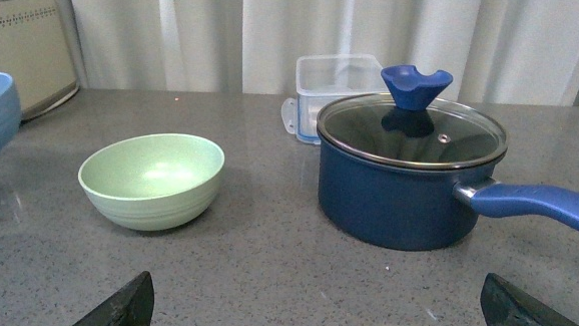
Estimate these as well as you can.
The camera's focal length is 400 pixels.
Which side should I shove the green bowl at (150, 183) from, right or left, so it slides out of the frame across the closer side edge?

right

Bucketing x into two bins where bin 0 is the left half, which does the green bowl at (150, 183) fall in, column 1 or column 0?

column 0

